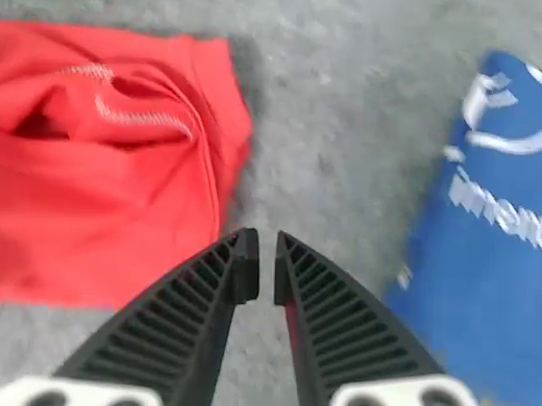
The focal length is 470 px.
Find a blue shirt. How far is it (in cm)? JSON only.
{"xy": [520, 260], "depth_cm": 24.6}
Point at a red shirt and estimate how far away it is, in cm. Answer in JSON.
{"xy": [73, 186], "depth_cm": 21.2}
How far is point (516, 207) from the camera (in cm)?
24.8
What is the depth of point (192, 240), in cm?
22.7
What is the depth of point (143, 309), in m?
0.095
